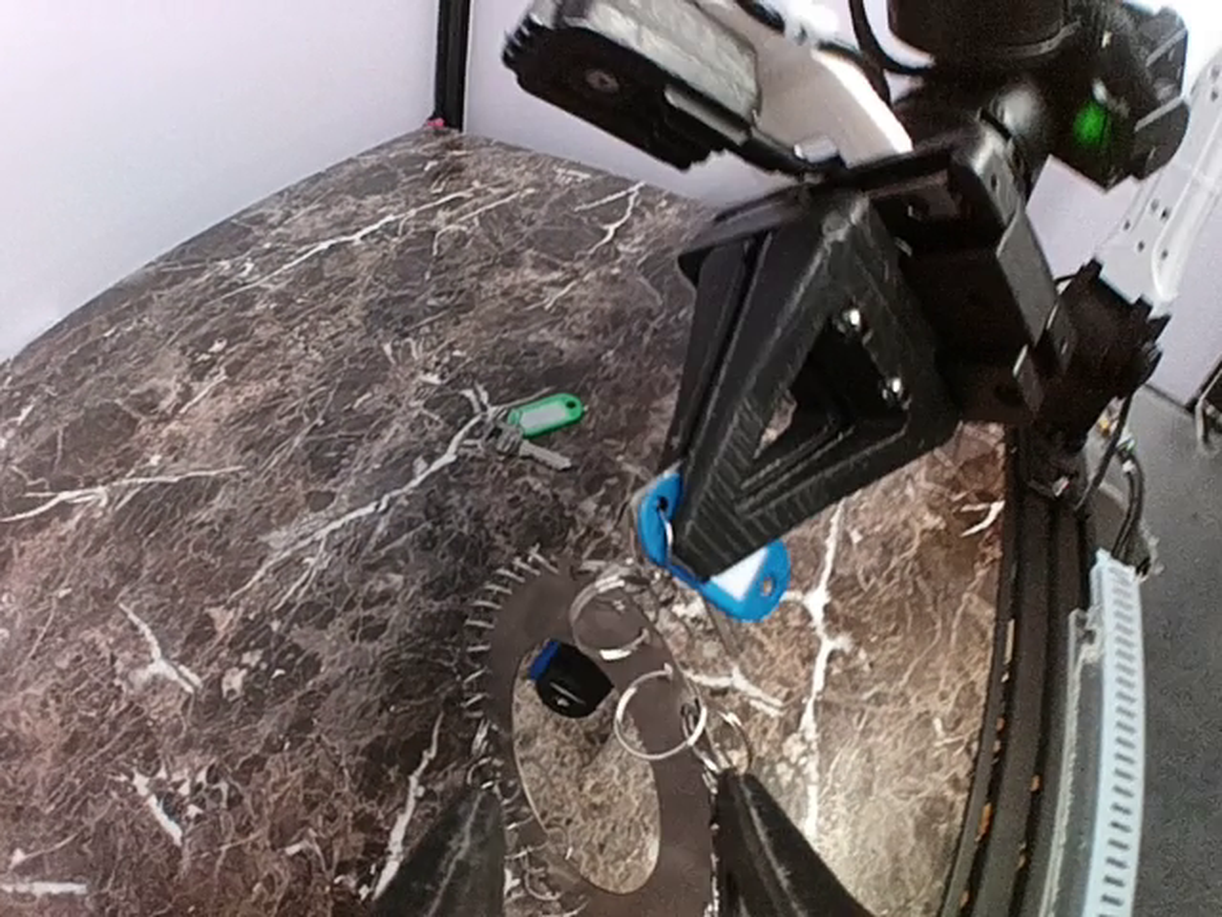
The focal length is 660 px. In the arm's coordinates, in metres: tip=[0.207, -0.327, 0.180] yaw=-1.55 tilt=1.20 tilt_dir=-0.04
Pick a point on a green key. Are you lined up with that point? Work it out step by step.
Green key: at (554, 411)
Where the gripper would land if lowered straight down: (545, 906)
Error right in the image ≈ -0.005 m
Error up in the image ≈ 0.272 m
Image right, in the arm's axes = (cos(yaw), sin(yaw)) = (cos(-1.55), sin(-1.55)) = (0.021, -1.000)
Image up, in the arm's axes = (-sin(yaw), cos(yaw)) = (1.000, 0.021)
Move = error right × image right + error up × image up = -0.005 × (0.021, -1.000) + 0.272 × (1.000, 0.021) = (0.272, 0.011) m
Target = tip + move = (0.207, -0.327) + (0.272, 0.011) = (0.479, -0.316) m
Length of the move = √(0.272² + 0.011²) = 0.272 m
Lined up (within 0.02 m)? 0.272 ≥ 0.02, so no
